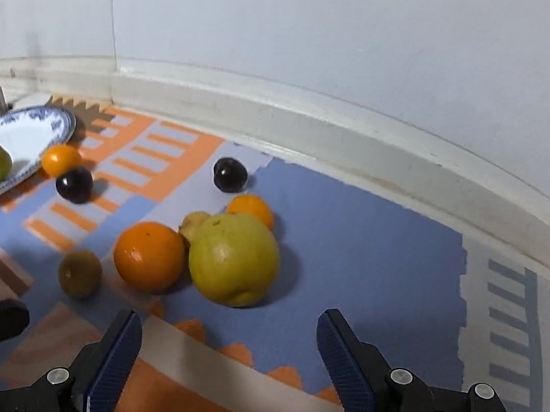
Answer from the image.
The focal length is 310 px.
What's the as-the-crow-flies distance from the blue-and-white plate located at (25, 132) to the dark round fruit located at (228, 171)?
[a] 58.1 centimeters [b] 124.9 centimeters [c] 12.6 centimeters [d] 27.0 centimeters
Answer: [d] 27.0 centimeters
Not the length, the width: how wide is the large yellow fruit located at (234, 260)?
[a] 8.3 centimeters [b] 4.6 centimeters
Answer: [b] 4.6 centimeters
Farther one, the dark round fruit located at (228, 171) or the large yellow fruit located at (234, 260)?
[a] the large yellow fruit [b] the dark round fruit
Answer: [b] the dark round fruit
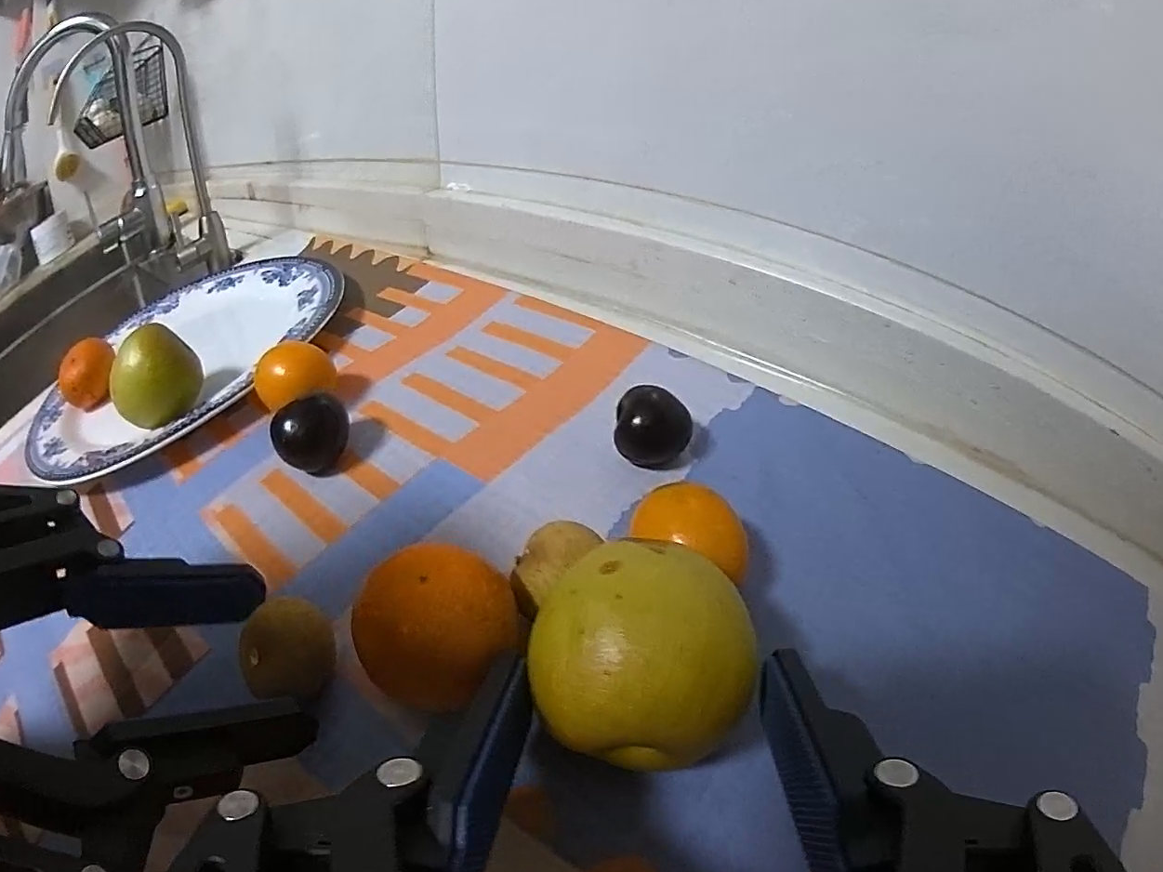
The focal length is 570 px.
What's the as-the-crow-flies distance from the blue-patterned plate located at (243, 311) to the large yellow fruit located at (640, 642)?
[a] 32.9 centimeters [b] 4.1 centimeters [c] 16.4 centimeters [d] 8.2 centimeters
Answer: [a] 32.9 centimeters
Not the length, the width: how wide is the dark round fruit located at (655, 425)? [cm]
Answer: 2.5 centimeters
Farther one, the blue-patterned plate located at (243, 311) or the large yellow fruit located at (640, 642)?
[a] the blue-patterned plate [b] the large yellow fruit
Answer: [a] the blue-patterned plate
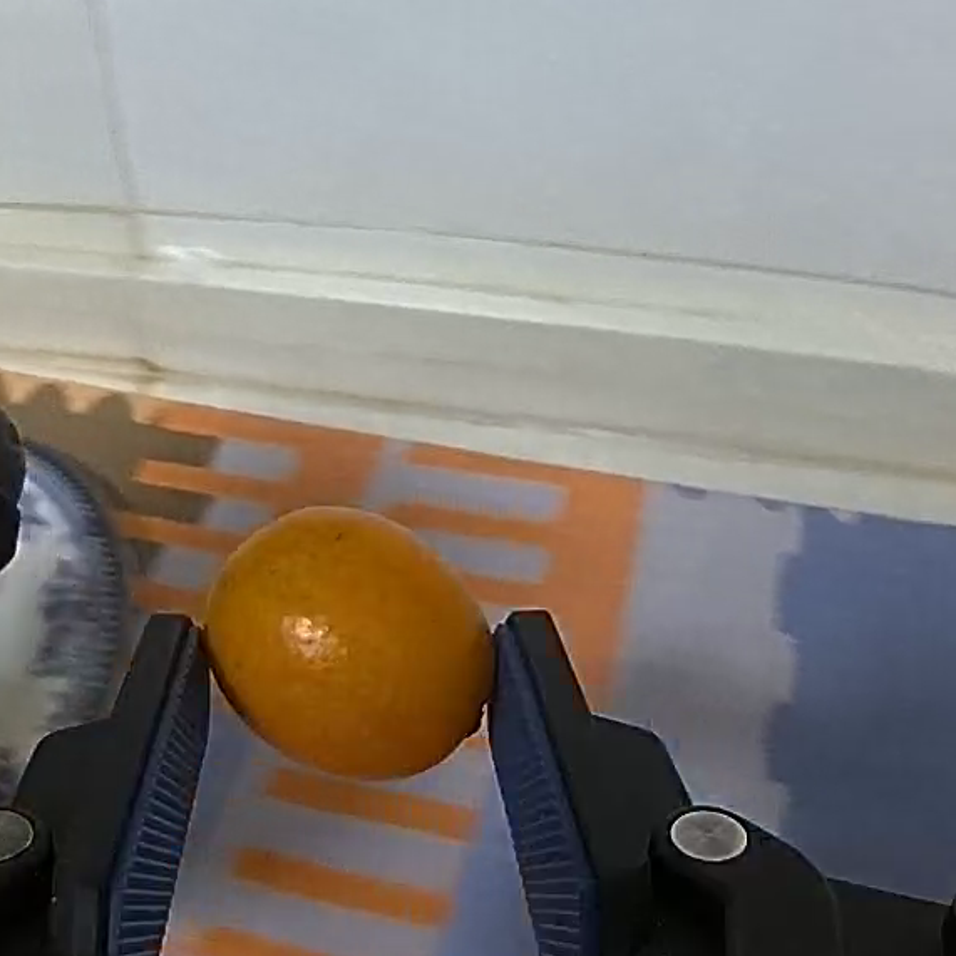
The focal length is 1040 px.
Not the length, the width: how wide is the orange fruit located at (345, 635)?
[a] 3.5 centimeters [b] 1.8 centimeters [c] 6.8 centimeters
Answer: [a] 3.5 centimeters
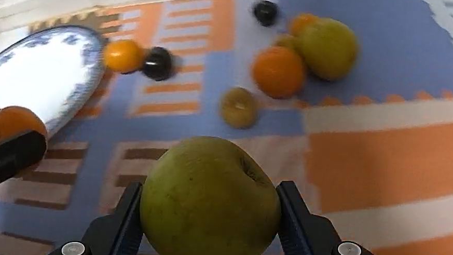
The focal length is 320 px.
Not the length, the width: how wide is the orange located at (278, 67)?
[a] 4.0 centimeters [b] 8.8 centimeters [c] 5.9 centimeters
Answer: [a] 4.0 centimeters
